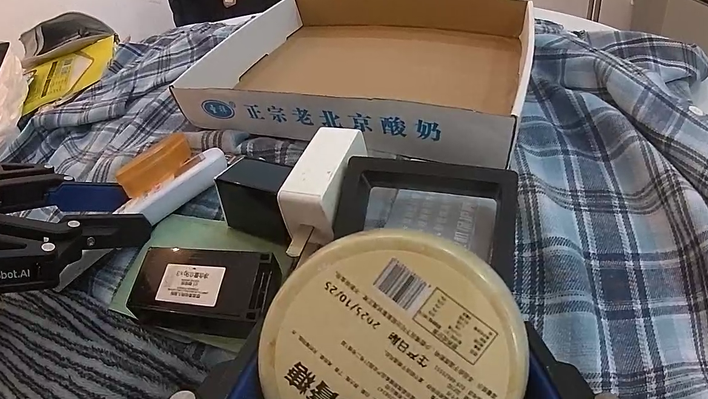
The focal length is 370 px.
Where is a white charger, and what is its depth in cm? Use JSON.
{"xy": [320, 181], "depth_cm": 14.3}
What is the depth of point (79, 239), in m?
0.133
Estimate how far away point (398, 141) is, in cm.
19.5
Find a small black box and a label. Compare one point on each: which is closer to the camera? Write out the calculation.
Small black box: at (248, 202), depth ≈ 17.0 cm
Label: at (205, 290), depth ≈ 13.9 cm
Comparison: 13.9 < 17.0
Answer: label
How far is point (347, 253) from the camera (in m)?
0.090
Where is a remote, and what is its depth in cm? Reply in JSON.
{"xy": [181, 187], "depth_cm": 18.6}
